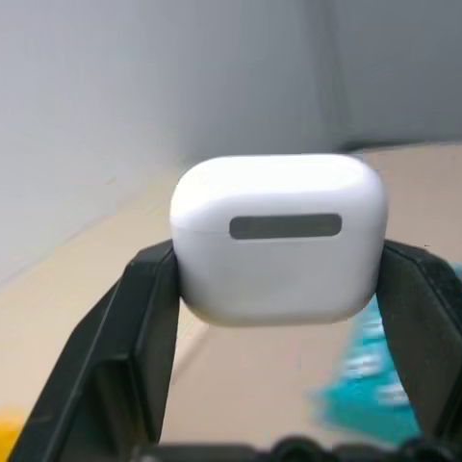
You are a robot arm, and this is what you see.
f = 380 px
Q: I need the width of the white case. Answer in centimetres. Leave out the unit.
A: 4.6
